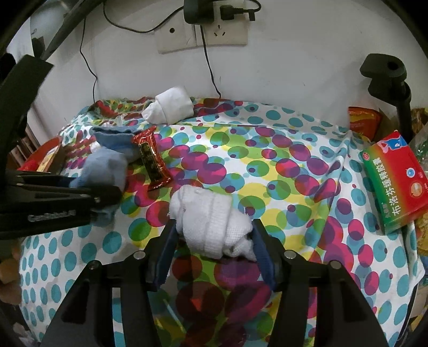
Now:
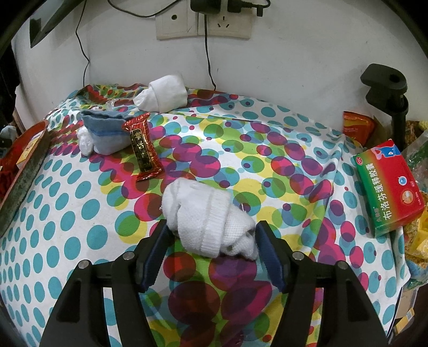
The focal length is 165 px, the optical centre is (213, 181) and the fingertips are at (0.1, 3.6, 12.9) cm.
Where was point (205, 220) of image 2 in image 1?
[207, 223]
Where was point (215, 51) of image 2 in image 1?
[215, 59]
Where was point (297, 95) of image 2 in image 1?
[300, 95]
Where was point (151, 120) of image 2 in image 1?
[160, 132]
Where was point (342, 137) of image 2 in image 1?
[348, 133]
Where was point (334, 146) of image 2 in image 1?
[340, 144]
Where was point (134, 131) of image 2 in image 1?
[142, 144]
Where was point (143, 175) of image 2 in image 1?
[154, 185]
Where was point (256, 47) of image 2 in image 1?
[254, 52]
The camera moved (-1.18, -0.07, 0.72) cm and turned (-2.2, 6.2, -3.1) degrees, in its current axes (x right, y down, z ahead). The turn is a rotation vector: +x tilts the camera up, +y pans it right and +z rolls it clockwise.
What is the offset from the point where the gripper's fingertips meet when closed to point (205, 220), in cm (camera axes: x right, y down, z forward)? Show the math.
In image 1: (207, 223)
Lens distortion: small
Corrected for the turn = (207, 223) rotated by (2.2, -6.2, 3.1) degrees = (187, 216)
Shift in x = 187 - 205 = -18 px
Pixels from centre = 187 - 213 = -26 px
Depth = (focal length * move right - pixels from centre * move ahead) / shift = (165 * (-1.18) - (-26) * 0.72) / (-18) = (-194.7 - (-18.72)) / (-18) = -175.98 / (-18) = 9.8 cm
Right of the camera = (x - centre x) * depth / focal length = (205 - 213) * 9.8 / 165 = -0.5 cm
Down from the camera = (y - centre y) * depth / focal length = (220 - 181) * 9.8 / 165 = 2.3 cm
Offset = (right, down, depth) - fingertips = (-0.5, 2.3, 9.8) - (0.1, 3.6, 12.9) = (-0.6, -1.3, -3.1) cm
Would the fingertips close on that exact spot? no
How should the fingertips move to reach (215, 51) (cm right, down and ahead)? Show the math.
In image 1: (215, 59)
Lens distortion: too large to triangulate
Estimated depth ≈ 20.9 cm
Right of the camera ≈ 0.4 cm
Down from the camera ≈ -21.5 cm
Offset = (right, down, depth) - fingertips = (0.4, -21.5, 20.9) - (0.1, 3.6, 12.9) = (0.3, -25.1, 8.0) cm
Would the fingertips close on that exact spot? no
